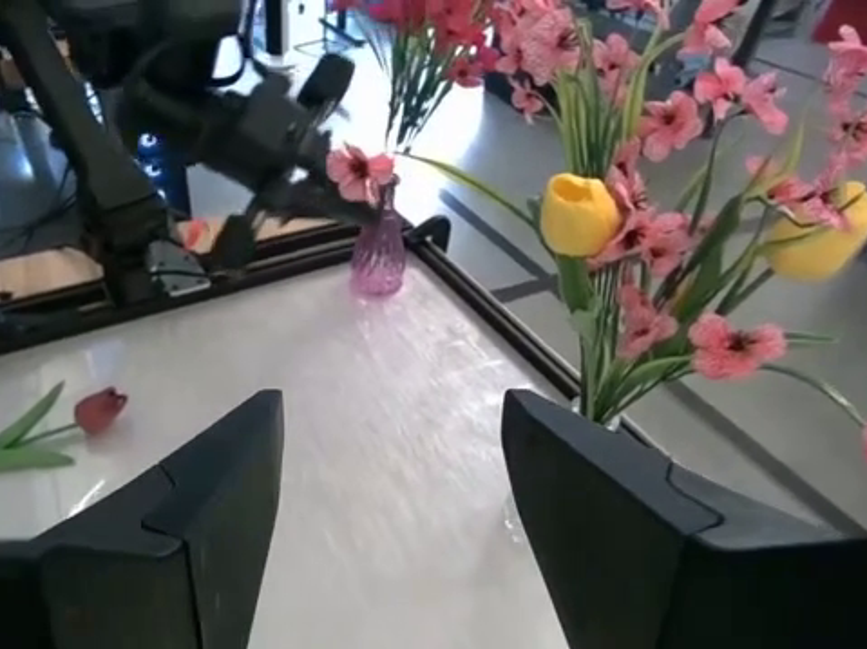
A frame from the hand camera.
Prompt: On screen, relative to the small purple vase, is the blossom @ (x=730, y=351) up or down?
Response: Down

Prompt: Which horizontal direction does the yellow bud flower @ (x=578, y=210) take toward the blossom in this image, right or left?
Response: Right

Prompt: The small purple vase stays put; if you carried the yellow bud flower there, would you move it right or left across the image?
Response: Left

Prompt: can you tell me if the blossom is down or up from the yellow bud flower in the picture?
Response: Down

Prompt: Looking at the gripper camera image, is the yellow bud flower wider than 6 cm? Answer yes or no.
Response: No

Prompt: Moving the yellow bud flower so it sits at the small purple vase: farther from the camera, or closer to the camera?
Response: Farther

